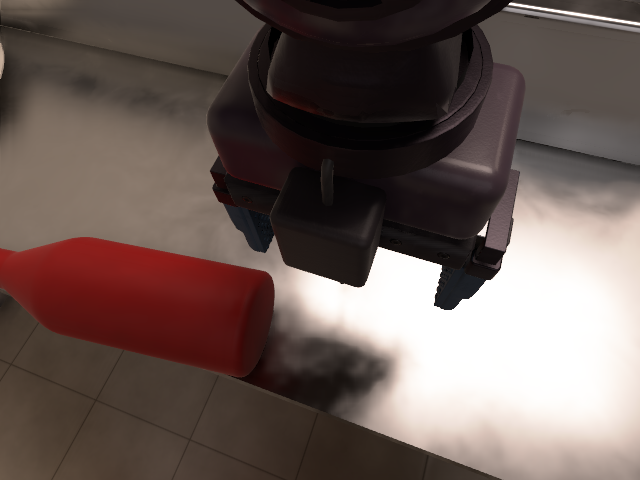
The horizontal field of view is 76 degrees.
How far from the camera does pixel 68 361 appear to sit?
1211 mm

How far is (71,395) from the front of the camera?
1.166m

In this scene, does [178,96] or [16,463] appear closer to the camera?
[178,96]

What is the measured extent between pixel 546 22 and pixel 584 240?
0.164 meters

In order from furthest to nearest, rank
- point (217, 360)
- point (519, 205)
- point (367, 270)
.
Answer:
point (519, 205), point (217, 360), point (367, 270)

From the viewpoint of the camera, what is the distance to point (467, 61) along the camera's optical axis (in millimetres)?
114

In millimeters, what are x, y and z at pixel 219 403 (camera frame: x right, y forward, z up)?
(-277, 1136, -450)

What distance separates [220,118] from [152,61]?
38.6cm

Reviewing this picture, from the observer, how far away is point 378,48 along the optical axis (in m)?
0.083

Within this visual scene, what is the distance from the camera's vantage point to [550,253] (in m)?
0.322

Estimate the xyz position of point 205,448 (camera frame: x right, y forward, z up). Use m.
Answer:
(-0.302, 1.087, -0.549)

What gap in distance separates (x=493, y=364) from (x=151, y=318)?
0.228 m

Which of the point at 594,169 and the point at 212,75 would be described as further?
the point at 212,75

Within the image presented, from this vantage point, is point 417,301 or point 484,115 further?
point 417,301

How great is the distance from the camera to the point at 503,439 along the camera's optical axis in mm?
265

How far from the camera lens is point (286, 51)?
91 mm

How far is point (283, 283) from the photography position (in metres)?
0.322

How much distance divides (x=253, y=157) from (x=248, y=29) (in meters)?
0.283

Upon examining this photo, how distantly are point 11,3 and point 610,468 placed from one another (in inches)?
26.50

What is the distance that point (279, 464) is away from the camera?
1061mm

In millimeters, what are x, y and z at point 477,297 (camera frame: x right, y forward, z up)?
(118, 309, -43)

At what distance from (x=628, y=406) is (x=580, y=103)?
0.220 m

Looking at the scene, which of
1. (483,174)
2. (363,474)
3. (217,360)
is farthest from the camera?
(363,474)
